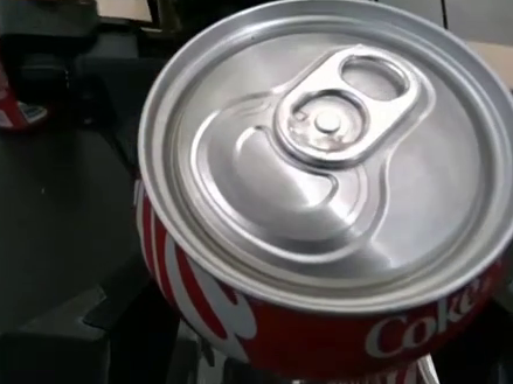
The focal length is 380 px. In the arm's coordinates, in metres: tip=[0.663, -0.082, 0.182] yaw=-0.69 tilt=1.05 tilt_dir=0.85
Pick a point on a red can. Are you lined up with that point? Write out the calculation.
Red can: at (337, 200)
Going straight down, the gripper lands at: (284, 253)
Gap right in the image ≈ 0.001 m
Gap up in the image ≈ -0.017 m (as if seen from straight overhead; perspective puts the point's pixel above the landing spot)
Image right, in the arm's axes = (cos(yaw), sin(yaw)) = (cos(-0.69), sin(-0.69)) = (0.771, -0.637)
Image up, in the arm's axes = (-sin(yaw), cos(yaw)) = (0.637, 0.771)
Move = gap right · image right + gap up · image up = 0.001 · (0.771, -0.637) + (-0.017) · (0.637, 0.771) = (-0.010, -0.014) m
Target = tip + move = (0.663, -0.082) + (-0.010, -0.014) = (0.653, -0.096) m
Distance to move = √((-0.010)² + (-0.014)²) = 0.017 m
Lined up (within 0.02 m)? 0.017 < 0.02, so yes
